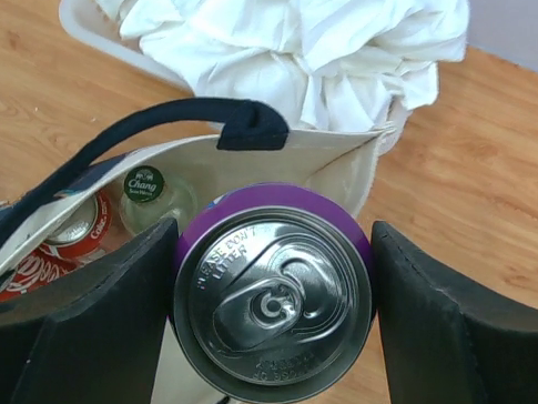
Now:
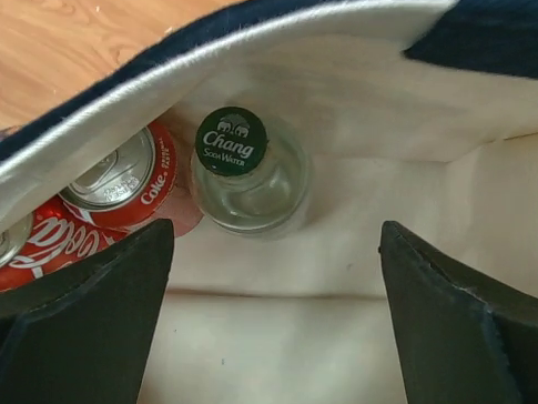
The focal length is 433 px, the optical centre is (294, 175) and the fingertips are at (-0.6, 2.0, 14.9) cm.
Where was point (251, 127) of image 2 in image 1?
[153, 174]
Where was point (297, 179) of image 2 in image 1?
[189, 206]
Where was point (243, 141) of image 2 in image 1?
[150, 182]
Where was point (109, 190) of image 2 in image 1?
[69, 232]
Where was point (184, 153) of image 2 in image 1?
[115, 204]
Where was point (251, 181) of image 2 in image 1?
[158, 208]
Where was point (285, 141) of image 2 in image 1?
[178, 183]
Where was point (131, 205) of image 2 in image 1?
[84, 240]
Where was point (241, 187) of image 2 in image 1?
[154, 213]
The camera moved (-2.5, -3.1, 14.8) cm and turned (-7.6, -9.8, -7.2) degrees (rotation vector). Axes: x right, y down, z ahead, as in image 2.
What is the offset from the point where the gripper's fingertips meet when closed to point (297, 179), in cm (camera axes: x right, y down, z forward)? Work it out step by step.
Match in image 1: (189, 206)
Lens distortion: small
Without the rotation = (189, 206) rotated by (7.6, 9.8, 7.2) degrees = (265, 140)
Shift in y = 140 - 179 = -39 px
Pixels from centre = 140 - 175 = -35 px
Depth = (focal length * move down - pixels from centre * move ahead) / shift = (433 * (-3.1) - (-35) * 14.8) / (-39) = (-1342.3 - (-518)) / (-39) = -824.3 / (-39) = 21.1 cm
Right of the camera = (x - centre x) * depth / focal length = (297 - 294) * 21.1 / 433 = 0.1 cm
Down from the camera = (y - centre y) * depth / focal length = (179 - 175) * 21.1 / 433 = 0.2 cm
From the fingertips = (right, down, depth) - fingertips = (0.1, 0.2, 21.1) - (-0.6, 2.0, 14.9) = (0.7, -1.8, 6.2) cm
If I closed now, would that point be between the fingertips? no
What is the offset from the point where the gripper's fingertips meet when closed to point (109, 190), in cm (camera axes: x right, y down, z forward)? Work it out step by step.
Match in image 1: (69, 232)
Lens distortion: small
Without the rotation = (69, 232) rotated by (7.6, 9.8, 7.2) degrees = (155, 150)
Shift in x = 155 - 109 = 46 px
Pixels from centre = 155 - 294 = -139 px
Depth = (focal length * move right - pixels from centre * move ahead) / shift = (433 * (-2.5) - (-139) * 14.8) / 46 = (-1082.5 - (-2057.2)) / 46 = 974.7 / 46 = 21.2 cm
Right of the camera = (x - centre x) * depth / focal length = (109 - 294) * 21.2 / 433 = -9.1 cm
Down from the camera = (y - centre y) * depth / focal length = (190 - 175) * 21.2 / 433 = 0.7 cm
From the fingertips = (right, down, depth) - fingertips = (-9.1, 0.7, 21.2) - (-0.6, 2.0, 14.9) = (-8.5, -1.3, 6.3) cm
If I closed now, would that point be between the fingertips? no
